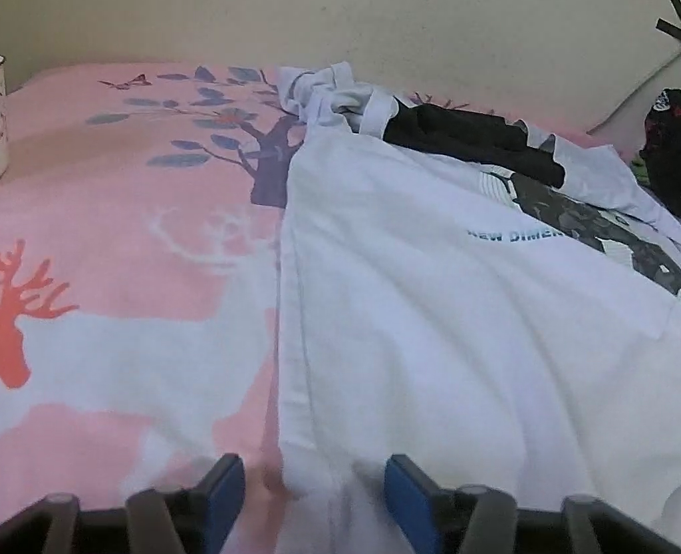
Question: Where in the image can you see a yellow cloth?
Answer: I'd need a view that shows the yellow cloth, and this one doesn't.

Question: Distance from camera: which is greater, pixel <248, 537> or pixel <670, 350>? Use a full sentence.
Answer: Checking pixel <248, 537> against pixel <670, 350>, the farther from the camera turns out to be pixel <670, 350>.

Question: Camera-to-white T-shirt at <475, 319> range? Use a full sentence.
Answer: The white T-shirt at <475, 319> appears at a camera distance of 24.5 cm.

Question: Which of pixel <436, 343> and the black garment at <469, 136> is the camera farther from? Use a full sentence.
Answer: Depth comparison of pixel <436, 343> and the black garment at <469, 136>: the farther is the black garment at <469, 136>.

